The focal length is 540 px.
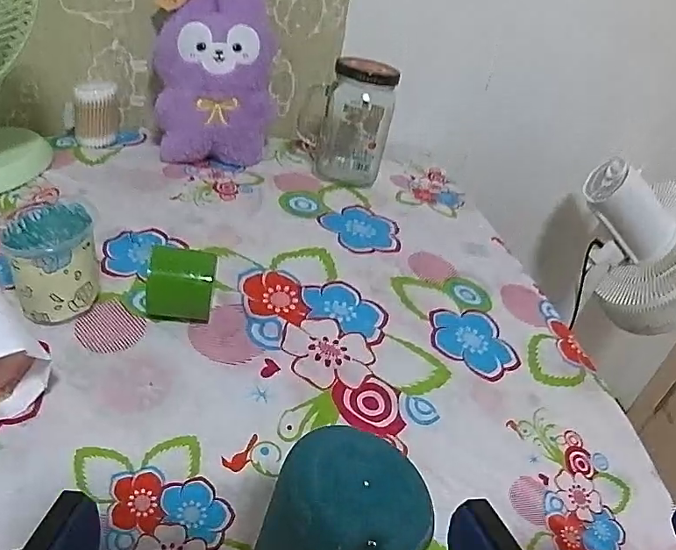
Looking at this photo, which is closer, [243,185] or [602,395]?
[602,395]

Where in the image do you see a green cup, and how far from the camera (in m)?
(181, 295), 0.366 m

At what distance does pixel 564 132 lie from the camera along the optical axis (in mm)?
839

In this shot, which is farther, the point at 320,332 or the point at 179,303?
the point at 320,332

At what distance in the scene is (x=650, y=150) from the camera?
90.3 cm

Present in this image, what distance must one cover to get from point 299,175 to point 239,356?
1.030ft

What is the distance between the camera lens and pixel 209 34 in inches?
21.94

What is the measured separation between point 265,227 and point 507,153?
0.497m

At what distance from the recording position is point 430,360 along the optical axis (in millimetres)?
410

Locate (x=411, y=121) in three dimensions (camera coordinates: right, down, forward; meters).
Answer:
(0.111, -0.227, 0.769)

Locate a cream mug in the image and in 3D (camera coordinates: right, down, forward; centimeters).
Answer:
(52, 268), at (-18.9, -0.9, 32.4)

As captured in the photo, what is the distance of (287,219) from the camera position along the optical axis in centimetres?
54.0

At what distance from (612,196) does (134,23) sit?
0.693 metres

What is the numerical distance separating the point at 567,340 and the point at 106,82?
0.600 meters

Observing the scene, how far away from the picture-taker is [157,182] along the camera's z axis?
0.558 meters

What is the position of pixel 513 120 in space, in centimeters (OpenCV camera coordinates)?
(28.1, -25.0, 80.6)

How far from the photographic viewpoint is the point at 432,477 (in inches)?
12.64

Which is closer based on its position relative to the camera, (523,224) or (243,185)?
(243,185)

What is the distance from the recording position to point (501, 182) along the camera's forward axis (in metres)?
0.872

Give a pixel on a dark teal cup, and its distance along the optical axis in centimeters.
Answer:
(339, 539), 16.6 centimeters
